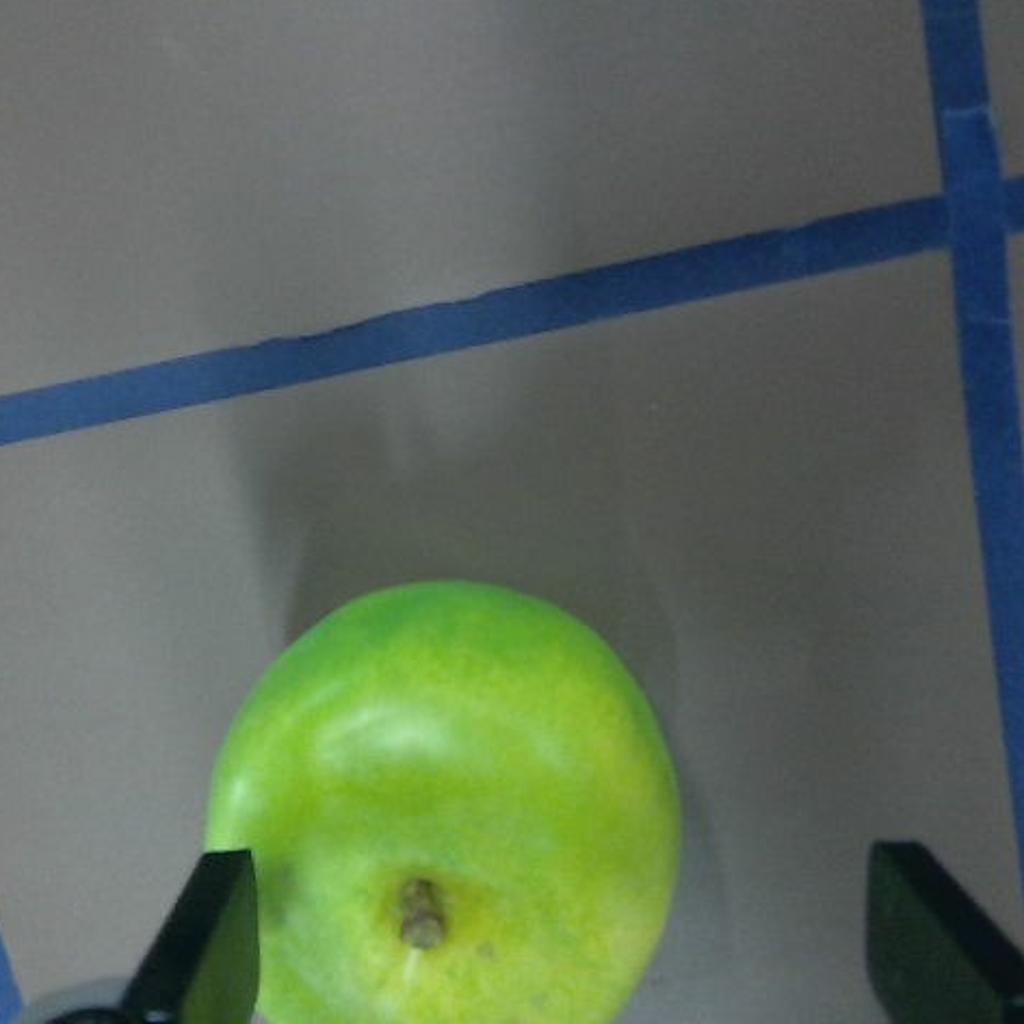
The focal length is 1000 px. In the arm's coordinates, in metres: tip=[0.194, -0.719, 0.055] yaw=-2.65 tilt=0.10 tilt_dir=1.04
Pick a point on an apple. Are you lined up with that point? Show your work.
Apple: at (444, 784)
Going straight down, the gripper lands at: (555, 868)
Error right in the picture ≈ -0.017 m
Error up in the picture ≈ 0.015 m
Picture right, in the arm's axes = (cos(yaw), sin(yaw)) = (cos(-2.65), sin(-2.65)) = (-0.882, -0.472)
Picture up, in the arm's axes = (-sin(yaw), cos(yaw)) = (0.472, -0.882)
Move = error right * picture right + error up * picture up = -0.017 * (-0.882, -0.472) + 0.015 * (0.472, -0.882) = (0.022, -0.005) m
New position = tip + move = (0.194, -0.719) + (0.022, -0.005) = (0.216, -0.724) m
Length of the move = sqrt(0.022^2 + (-0.005)^2) = 0.023 m
Lined up (within 0.02 m)? 0.023 >= 0.02, so no
